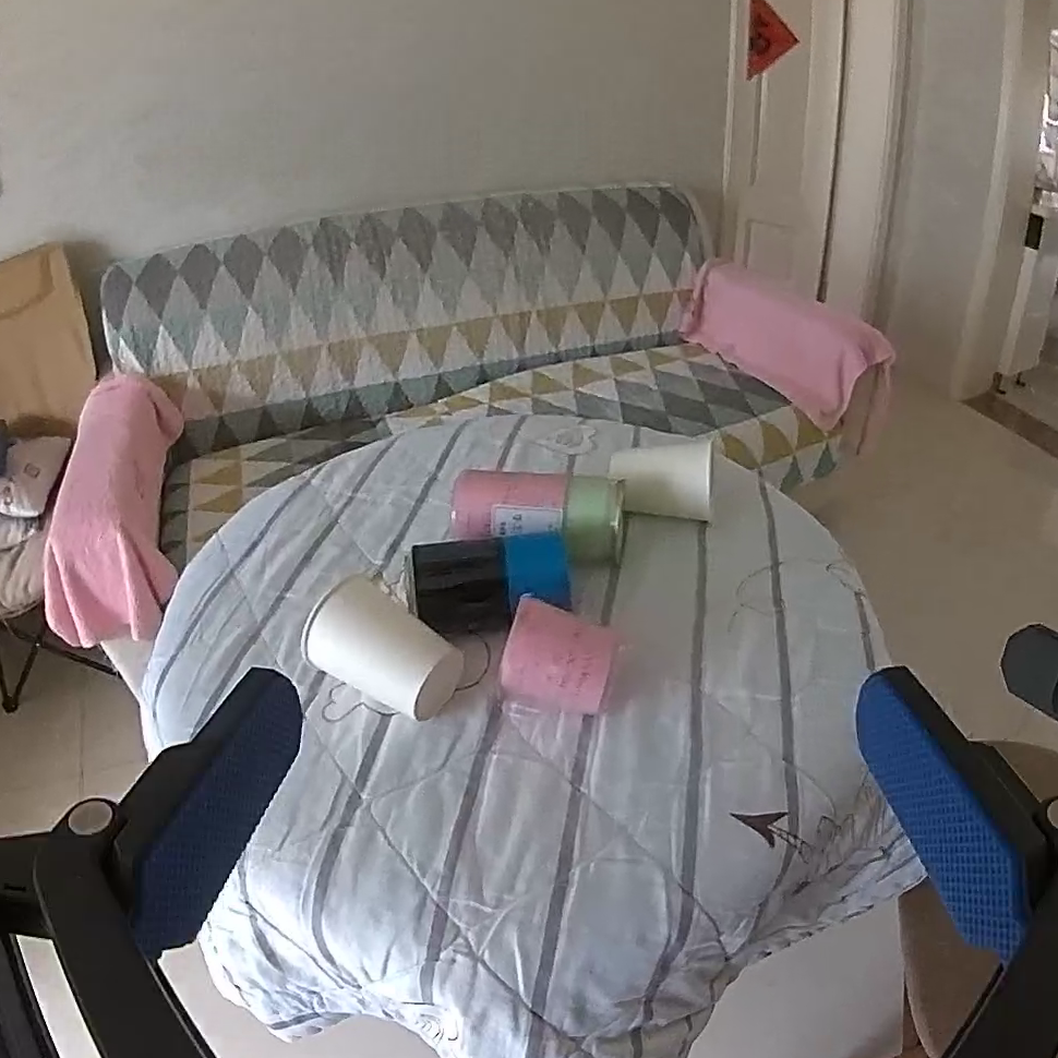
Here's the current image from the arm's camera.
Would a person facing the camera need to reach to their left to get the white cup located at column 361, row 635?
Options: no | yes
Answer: no
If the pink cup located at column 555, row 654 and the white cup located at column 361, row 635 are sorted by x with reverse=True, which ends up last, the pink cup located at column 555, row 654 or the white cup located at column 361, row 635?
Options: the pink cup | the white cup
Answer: the white cup
